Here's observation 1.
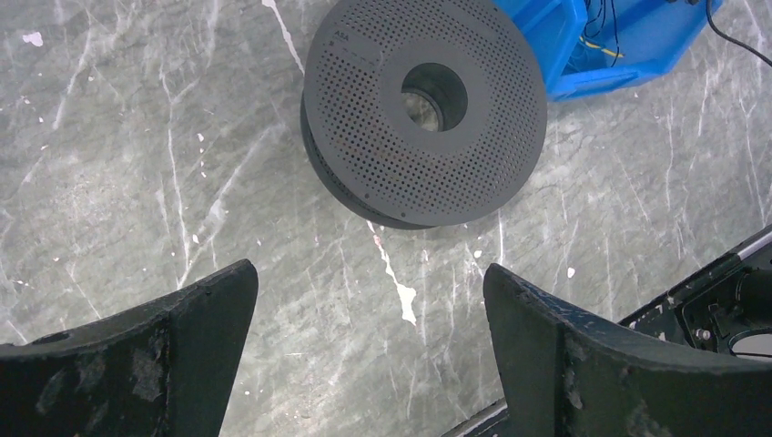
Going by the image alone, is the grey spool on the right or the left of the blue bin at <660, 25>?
left

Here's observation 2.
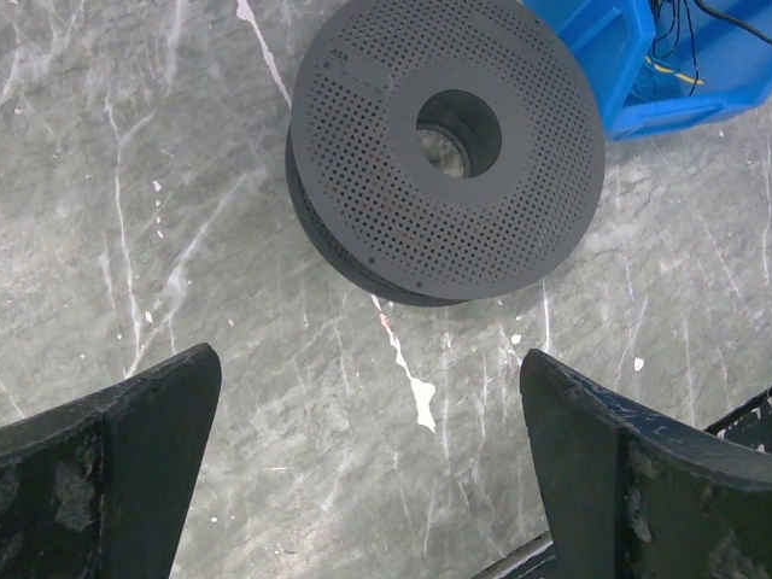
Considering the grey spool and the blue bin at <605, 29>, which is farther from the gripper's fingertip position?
the blue bin

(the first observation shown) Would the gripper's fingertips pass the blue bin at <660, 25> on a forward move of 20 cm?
no

